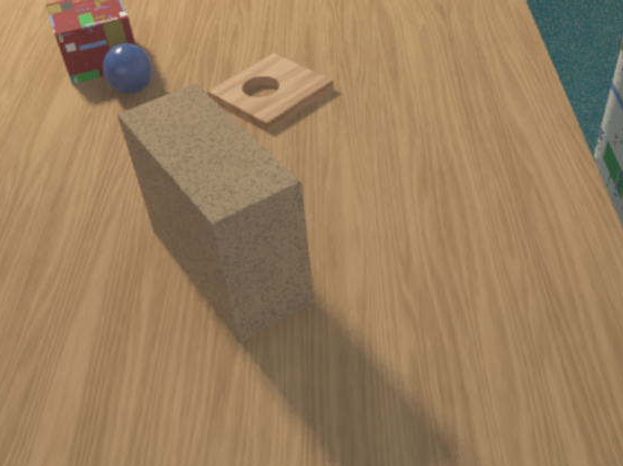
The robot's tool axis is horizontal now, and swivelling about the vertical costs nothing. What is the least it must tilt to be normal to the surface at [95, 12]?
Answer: 90 degrees
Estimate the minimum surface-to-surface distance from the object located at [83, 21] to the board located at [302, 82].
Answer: 4 in
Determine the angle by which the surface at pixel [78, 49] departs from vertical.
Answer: 0 degrees
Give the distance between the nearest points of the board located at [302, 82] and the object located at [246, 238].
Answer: 4 in
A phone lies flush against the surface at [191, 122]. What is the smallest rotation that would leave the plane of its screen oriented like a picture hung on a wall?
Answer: 90 degrees
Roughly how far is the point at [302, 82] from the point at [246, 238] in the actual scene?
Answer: 11 in
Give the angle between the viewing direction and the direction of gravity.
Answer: 47 degrees
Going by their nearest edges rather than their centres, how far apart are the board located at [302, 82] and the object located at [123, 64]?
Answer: 2 in
